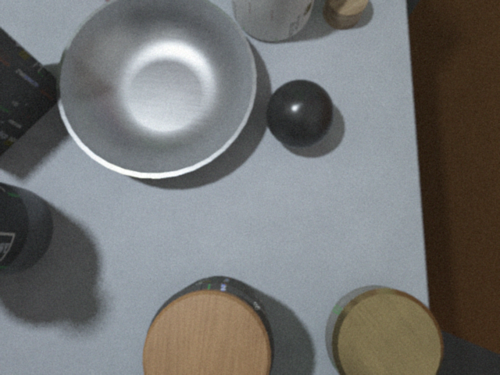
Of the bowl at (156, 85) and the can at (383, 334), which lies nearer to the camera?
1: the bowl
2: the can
2
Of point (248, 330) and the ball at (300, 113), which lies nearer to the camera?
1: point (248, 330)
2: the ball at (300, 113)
1
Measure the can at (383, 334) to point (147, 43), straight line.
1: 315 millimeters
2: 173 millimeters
1
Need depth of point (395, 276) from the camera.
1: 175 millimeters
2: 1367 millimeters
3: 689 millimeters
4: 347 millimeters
4
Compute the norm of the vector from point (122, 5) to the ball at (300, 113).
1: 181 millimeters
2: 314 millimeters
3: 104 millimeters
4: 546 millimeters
1
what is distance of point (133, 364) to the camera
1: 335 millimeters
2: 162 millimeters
1
